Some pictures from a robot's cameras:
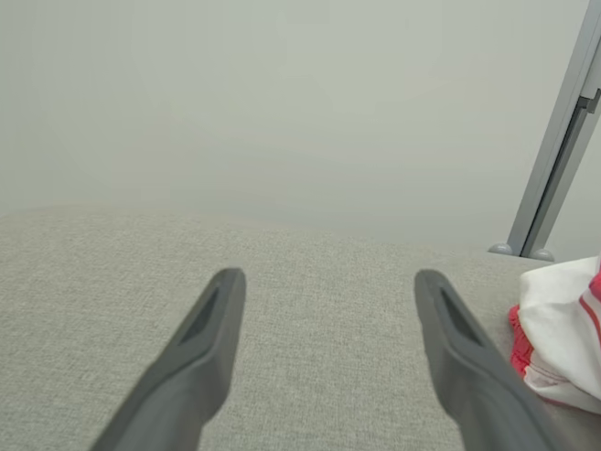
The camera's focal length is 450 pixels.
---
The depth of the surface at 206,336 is 8.4 cm.
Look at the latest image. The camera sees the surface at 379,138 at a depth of 68.2 cm.
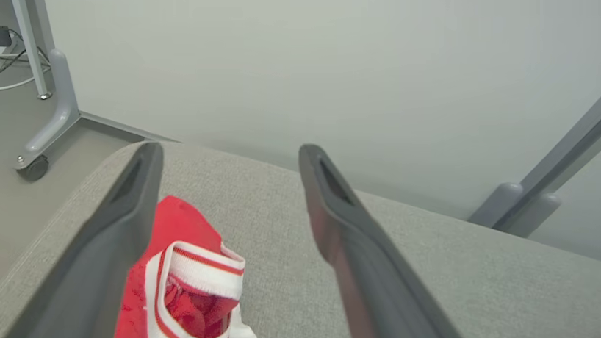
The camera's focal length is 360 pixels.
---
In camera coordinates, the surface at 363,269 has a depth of 7.3 cm.
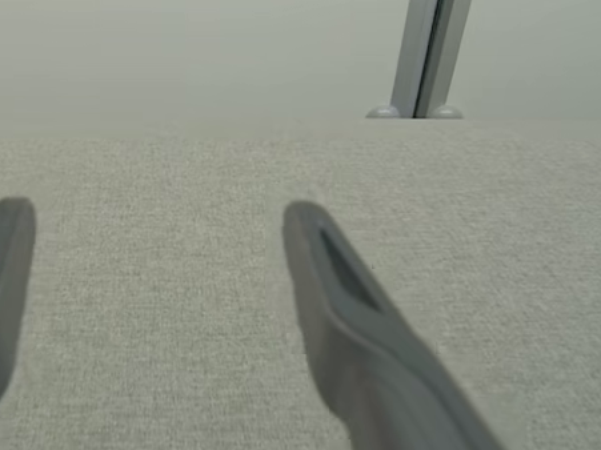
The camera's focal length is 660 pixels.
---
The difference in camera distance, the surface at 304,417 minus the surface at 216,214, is -9.8 cm.
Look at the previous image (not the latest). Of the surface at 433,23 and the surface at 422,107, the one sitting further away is the surface at 422,107.
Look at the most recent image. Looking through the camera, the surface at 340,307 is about 8.3 cm away.
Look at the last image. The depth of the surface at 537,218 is 35.4 cm.
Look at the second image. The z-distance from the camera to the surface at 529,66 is 55.7 cm.
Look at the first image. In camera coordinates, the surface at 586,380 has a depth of 21.9 cm.
